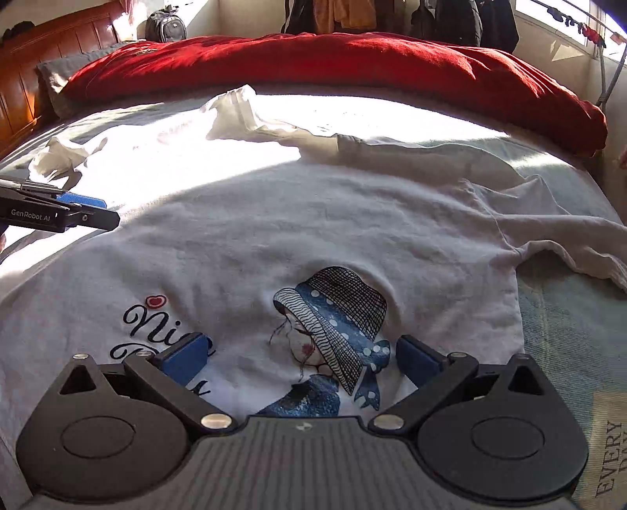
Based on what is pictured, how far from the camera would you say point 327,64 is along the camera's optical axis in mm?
499

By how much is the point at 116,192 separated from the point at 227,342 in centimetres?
22.9

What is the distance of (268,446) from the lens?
4.8 centimetres

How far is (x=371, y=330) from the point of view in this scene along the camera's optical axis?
0.490 feet

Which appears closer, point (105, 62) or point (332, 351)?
point (332, 351)

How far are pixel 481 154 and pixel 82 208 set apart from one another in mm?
379

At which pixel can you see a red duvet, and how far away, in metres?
(352, 66), 0.487 metres

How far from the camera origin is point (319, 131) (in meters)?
0.294

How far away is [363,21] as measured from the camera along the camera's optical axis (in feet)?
3.826

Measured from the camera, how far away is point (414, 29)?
1.252 meters

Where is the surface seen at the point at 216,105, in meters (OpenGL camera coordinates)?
(-0.115, 0.217, -0.332)

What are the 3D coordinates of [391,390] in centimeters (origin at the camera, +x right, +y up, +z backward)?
(4.3, -5.9, -12.9)

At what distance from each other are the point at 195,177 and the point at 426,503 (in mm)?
287

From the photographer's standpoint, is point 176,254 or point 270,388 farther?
point 176,254

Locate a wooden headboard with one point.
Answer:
(23, 79)

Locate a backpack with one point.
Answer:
[166, 25]

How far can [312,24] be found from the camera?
127.6 cm

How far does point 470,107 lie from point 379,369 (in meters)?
0.584

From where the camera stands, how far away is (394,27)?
122.6cm

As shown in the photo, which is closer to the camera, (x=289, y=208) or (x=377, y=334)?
(x=377, y=334)
